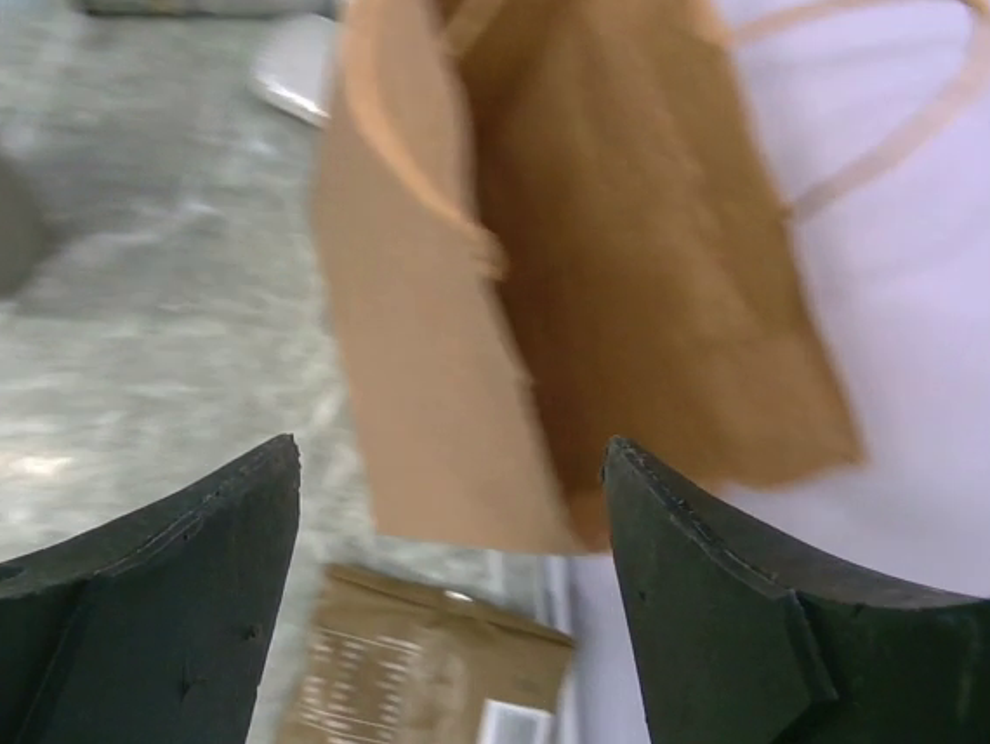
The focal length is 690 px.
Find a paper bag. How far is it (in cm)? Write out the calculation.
Pixel: (431, 685)
Edges: (306, 675), (552, 736)
Apparent size = sqrt((552 - 306)^2 + (736 - 675)^2) = 253 px
Physical size ≈ 17.3 cm
Depth = focal length * physical size / apparent size = 690 * 17.3 / 253 = 47.2 cm
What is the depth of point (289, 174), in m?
0.517
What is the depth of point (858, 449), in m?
0.254
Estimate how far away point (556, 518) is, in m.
0.204
